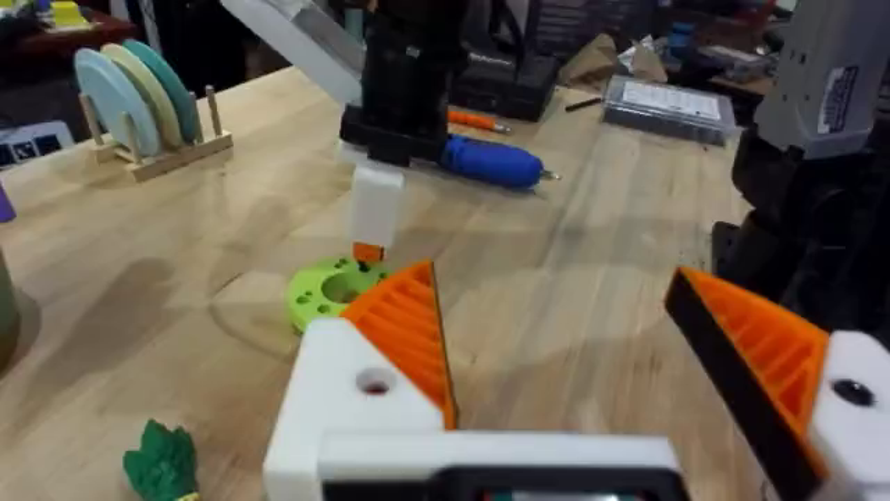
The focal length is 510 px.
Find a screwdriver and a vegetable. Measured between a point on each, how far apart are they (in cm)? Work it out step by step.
Screwdriver: at (492, 162), depth ≈ 58.1 cm
Vegetable: at (164, 461), depth ≈ 26.7 cm
Offset in the image plane ≈ 29.8 cm
Depth offset = 58.1 − 26.7 = 31.4 cm
Total distance = √(offset in the image plane² + depth offset²) = √(29.8² + 31.4²) = 43.3 cm
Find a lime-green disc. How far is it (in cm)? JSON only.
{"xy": [331, 290], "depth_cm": 41.0}
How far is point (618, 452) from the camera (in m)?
0.100
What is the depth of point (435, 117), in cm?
31.8
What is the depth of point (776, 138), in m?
0.377
